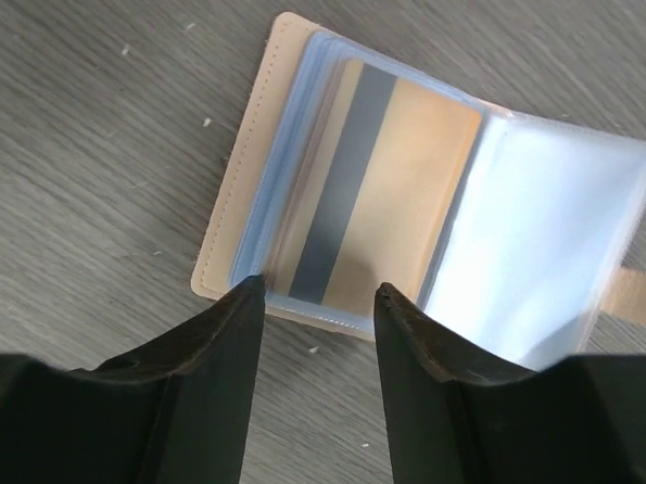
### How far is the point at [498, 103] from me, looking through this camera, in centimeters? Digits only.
16.7

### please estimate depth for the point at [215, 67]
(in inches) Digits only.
5.8

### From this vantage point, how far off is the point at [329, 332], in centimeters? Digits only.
16.8

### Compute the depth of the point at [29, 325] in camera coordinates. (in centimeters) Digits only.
14.8

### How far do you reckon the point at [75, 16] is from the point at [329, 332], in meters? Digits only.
0.140

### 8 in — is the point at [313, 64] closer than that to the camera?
Yes

